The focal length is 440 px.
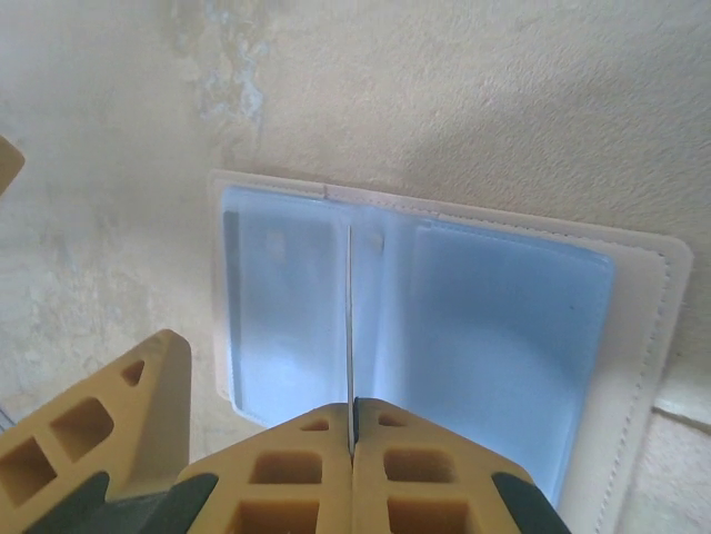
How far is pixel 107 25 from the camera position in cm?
21.9

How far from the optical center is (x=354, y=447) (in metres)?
0.071

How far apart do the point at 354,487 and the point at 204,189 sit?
16.2 centimetres

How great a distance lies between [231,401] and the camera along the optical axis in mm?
204

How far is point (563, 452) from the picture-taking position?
0.380ft

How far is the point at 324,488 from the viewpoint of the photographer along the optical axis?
6.0 centimetres

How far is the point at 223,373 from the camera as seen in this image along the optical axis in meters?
0.212

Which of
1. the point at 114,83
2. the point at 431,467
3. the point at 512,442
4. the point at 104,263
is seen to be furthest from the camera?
the point at 104,263

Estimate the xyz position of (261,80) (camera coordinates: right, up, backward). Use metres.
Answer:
(-0.034, 0.068, -0.161)

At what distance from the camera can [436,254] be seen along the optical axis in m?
0.126

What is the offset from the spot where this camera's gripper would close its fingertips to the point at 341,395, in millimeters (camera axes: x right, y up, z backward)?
(-5, -14, -67)

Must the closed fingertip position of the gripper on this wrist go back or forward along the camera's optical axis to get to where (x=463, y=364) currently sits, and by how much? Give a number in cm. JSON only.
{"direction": "forward", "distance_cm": 3.4}

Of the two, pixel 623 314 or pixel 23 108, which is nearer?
pixel 623 314

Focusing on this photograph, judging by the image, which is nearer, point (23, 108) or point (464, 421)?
point (464, 421)

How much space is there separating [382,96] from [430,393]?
0.092 m

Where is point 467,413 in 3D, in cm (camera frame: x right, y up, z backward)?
(3.4, -4.4, -13.0)

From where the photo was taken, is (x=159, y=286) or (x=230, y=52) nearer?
(x=230, y=52)

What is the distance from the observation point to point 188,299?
0.723ft

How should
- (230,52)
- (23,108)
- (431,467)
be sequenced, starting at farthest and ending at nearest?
(23,108), (230,52), (431,467)

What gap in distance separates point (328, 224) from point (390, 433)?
8.3cm

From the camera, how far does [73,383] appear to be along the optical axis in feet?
1.171

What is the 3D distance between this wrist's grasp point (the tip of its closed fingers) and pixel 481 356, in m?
0.047

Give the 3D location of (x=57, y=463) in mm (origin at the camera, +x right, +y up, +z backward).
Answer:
(-60, -40, -88)

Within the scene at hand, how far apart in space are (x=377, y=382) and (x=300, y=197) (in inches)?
2.75

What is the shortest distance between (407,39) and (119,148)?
0.594ft

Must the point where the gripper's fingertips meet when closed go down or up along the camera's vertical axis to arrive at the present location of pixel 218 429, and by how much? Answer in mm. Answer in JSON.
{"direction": "down", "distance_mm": 52}
